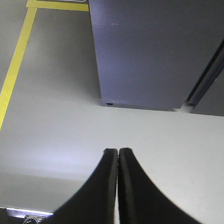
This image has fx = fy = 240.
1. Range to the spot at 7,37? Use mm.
Estimated at 1325 millimetres.
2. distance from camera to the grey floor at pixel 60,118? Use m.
The grey floor at pixel 60,118 sits about 1.126 metres away.
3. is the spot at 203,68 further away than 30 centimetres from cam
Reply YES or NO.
YES
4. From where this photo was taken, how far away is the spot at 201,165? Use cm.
Its depth is about 100.5 centimetres.
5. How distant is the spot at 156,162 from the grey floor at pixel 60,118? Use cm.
It's about 47.7 centimetres.
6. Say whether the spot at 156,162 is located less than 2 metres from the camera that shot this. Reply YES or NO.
YES
